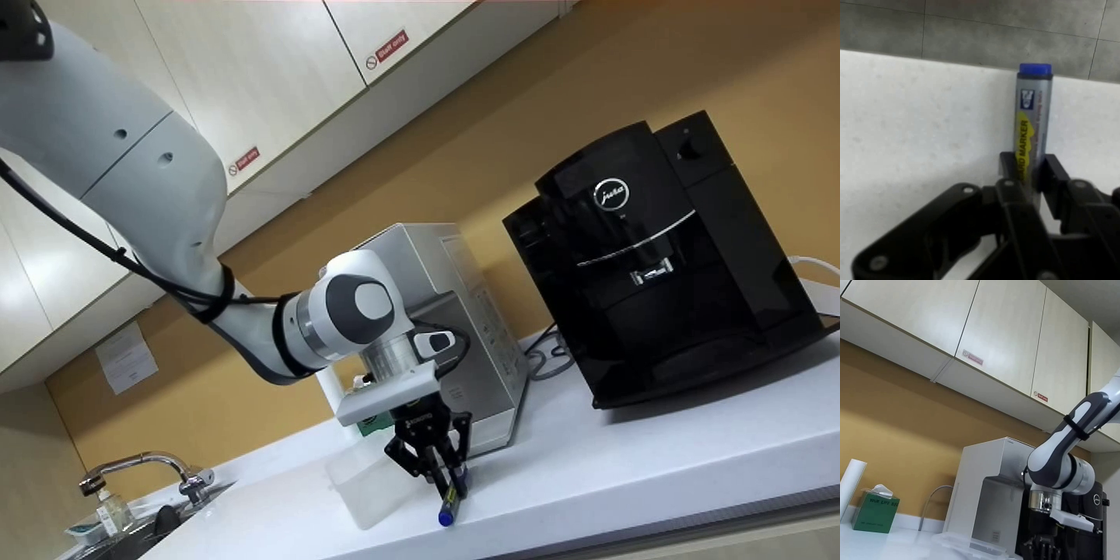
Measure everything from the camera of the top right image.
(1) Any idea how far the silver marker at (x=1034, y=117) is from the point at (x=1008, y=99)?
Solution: 2.2 cm
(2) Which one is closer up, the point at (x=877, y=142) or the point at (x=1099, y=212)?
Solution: the point at (x=1099, y=212)
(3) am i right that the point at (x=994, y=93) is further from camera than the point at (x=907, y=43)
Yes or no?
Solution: no
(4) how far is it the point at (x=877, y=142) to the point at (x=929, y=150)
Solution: 3.0 cm
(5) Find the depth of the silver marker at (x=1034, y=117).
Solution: 15.0 cm
